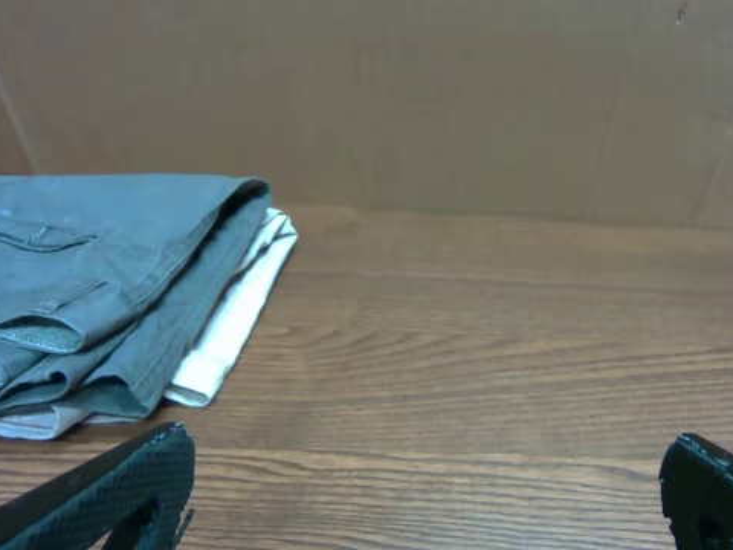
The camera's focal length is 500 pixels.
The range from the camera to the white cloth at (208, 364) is 33.4 centimetres.
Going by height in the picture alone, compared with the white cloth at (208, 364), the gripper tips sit lower.
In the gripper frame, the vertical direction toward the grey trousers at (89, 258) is down.
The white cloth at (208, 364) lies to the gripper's left.
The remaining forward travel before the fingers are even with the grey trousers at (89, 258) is 23.0 centimetres.
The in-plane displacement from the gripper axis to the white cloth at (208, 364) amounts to 15.1 centimetres to the left and 12.8 centimetres down.
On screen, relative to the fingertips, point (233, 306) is higher.
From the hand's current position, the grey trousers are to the left.
